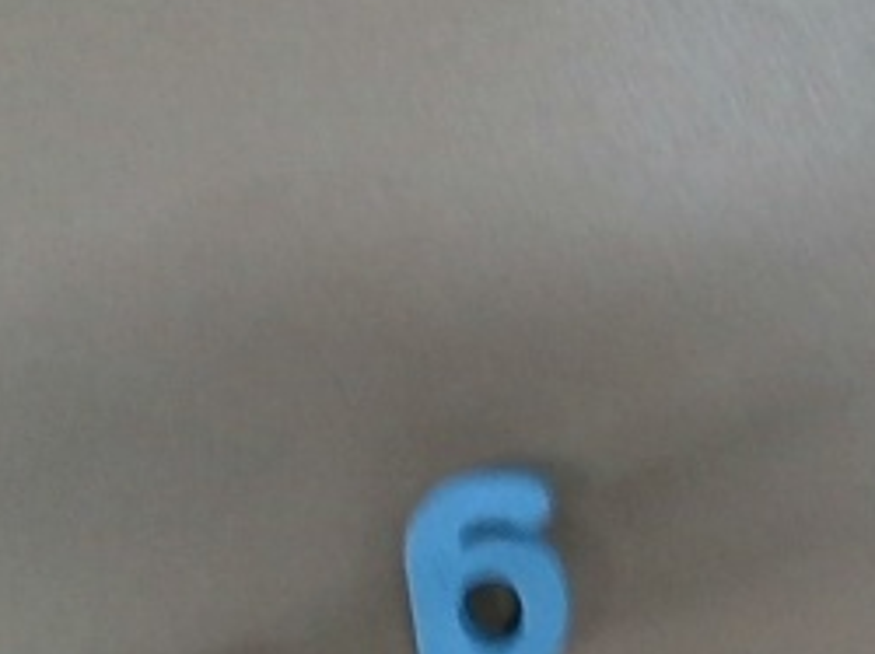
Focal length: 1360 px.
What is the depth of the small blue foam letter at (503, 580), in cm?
19.9
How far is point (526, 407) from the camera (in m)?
0.20
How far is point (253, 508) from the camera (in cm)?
20.5
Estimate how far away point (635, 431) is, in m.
0.20
